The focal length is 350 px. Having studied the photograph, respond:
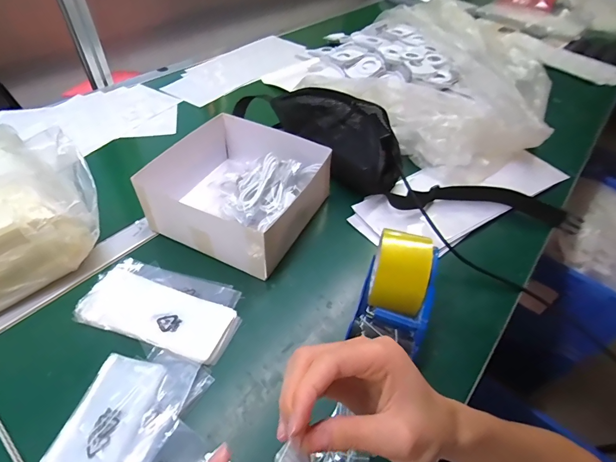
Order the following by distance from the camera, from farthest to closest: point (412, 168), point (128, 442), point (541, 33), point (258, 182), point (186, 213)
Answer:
point (541, 33)
point (412, 168)
point (258, 182)
point (186, 213)
point (128, 442)

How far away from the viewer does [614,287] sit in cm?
86.4

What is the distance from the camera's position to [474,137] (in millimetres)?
639

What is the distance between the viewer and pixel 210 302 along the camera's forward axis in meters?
0.431

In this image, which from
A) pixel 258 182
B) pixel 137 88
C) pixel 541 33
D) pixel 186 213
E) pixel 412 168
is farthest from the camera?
pixel 541 33

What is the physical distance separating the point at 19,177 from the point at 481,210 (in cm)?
64.6

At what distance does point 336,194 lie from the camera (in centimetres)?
58.8

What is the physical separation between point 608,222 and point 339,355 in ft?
3.543

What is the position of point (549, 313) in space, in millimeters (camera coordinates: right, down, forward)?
(674, 231, 983)

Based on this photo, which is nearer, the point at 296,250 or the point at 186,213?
the point at 186,213

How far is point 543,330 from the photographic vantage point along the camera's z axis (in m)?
1.013

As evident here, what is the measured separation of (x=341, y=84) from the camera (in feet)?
2.308

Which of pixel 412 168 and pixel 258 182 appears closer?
pixel 258 182

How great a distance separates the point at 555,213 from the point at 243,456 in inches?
22.13

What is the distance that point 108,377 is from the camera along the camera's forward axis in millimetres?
375

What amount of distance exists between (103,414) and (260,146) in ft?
1.375

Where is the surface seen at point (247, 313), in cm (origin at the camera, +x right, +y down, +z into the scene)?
(-7.5, 10.2, 43.4)

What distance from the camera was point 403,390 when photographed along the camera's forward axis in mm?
219

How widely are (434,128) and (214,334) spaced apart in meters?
0.496

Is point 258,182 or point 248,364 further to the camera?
point 258,182

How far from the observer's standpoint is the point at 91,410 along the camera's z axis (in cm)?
35.2

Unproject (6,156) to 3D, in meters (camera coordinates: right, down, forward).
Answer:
(-0.368, -0.091, 0.430)

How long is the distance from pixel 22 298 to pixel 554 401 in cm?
133.0
